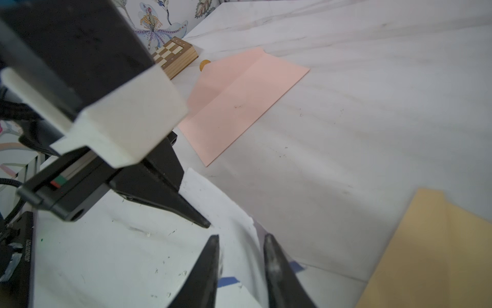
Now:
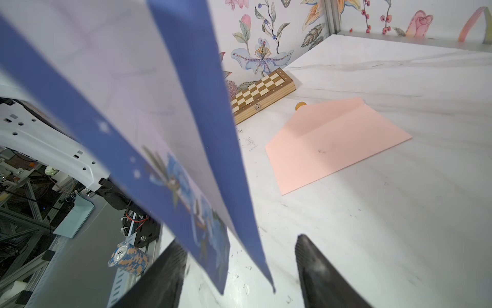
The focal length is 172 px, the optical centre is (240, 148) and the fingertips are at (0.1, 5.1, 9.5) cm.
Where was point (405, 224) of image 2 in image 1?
[326, 144]
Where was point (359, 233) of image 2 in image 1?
[292, 169]
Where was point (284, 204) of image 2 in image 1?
[211, 175]
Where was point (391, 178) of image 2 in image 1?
[304, 109]
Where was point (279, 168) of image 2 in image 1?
[197, 139]
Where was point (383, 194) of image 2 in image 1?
[302, 125]
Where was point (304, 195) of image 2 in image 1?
[230, 156]
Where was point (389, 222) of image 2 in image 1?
[313, 147]
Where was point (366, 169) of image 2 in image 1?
[282, 107]
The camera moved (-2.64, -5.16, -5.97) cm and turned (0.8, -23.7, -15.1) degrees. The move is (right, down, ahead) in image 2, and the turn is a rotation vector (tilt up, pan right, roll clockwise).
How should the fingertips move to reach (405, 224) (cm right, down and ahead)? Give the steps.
In image 1: (326, 144)
Lens distortion: small
Corrected for the turn = (326, 144) rotated by (-0.8, 23.7, 15.1) degrees = (442, 189)
Disparity in x = 442 - 405 = 37 px
Pixels from centre = 442 - 240 = 202 px
Depth = (focal length × move right - pixels from centre × move ahead) / disparity = (172 × (-2.64) - 202 × (-5.97)) / 37 = (-454.08 - (-1205.94)) / 37 = 751.86 / 37 = 20.3 cm
Right of the camera ≈ 19.5 cm
Down from the camera ≈ 8.6 cm
Offset = (right, down, depth) - fingertips = (19.5, 8.6, 20.3) - (0.1, 5.1, 9.5) = (19.4, 3.5, 10.8) cm
Between the fingers? no
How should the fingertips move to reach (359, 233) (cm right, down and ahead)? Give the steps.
In image 1: (292, 169)
Lens distortion: small, but non-square pixels can throw off triangulation
Depth by eye ≈ 22.4 cm
Right of the camera ≈ 15.6 cm
Down from the camera ≈ 10.4 cm
Offset = (right, down, depth) - fingertips = (15.6, 10.4, 22.4) - (0.1, 5.1, 9.5) = (15.5, 5.3, 12.9) cm
Between the fingers? no
